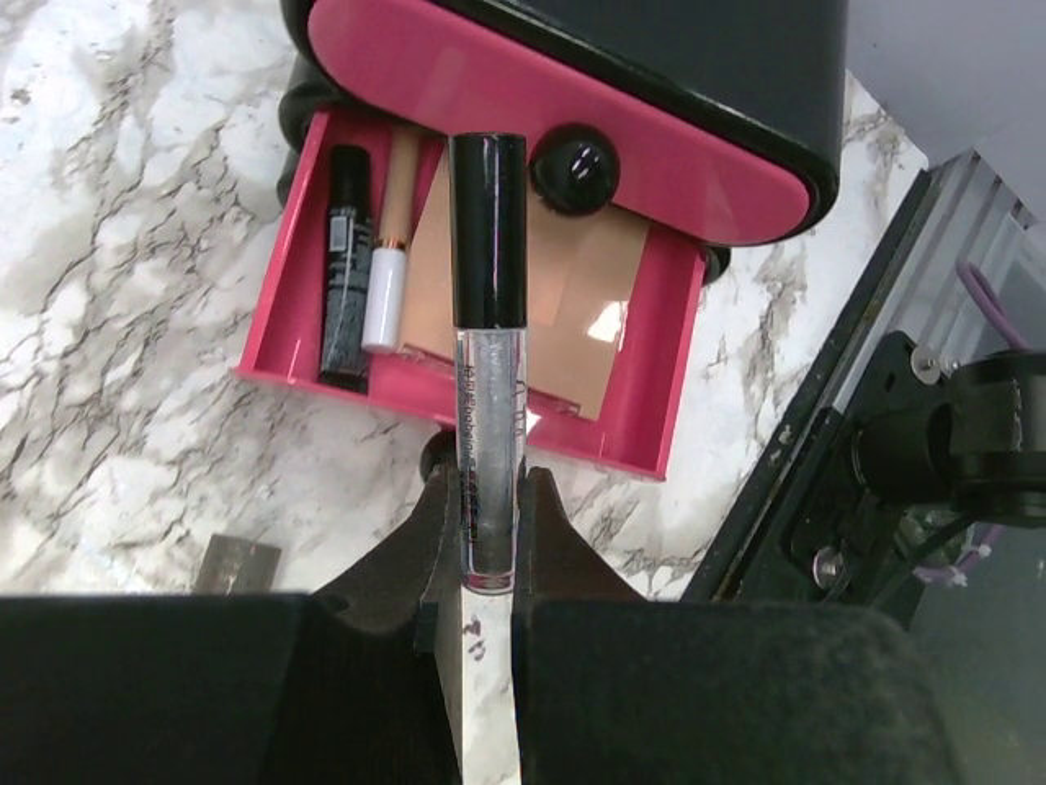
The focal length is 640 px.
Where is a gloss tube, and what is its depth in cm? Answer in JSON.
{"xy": [487, 162], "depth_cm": 11.0}
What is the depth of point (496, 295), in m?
0.118
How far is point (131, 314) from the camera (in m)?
0.292
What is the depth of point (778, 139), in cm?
20.7
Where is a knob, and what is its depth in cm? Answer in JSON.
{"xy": [576, 167], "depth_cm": 20.4}
